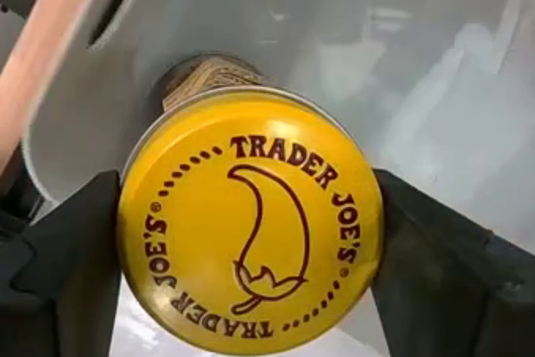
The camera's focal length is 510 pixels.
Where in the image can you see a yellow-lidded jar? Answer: x=251, y=236
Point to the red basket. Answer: I can't spot any red basket.
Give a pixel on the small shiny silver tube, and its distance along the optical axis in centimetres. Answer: I'd need a view that shows the small shiny silver tube, and this one doesn't.
